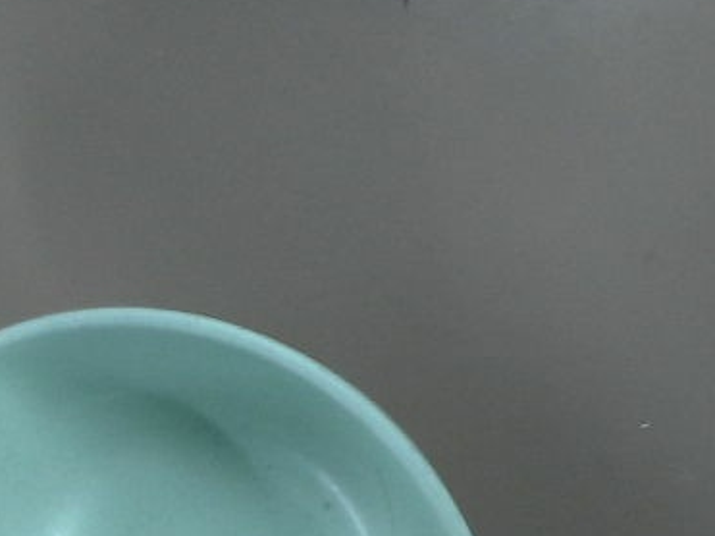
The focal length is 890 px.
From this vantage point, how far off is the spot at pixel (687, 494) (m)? 0.373 m.
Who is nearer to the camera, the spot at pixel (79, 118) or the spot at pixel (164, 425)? The spot at pixel (164, 425).
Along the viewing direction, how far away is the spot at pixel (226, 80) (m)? 0.415 m.
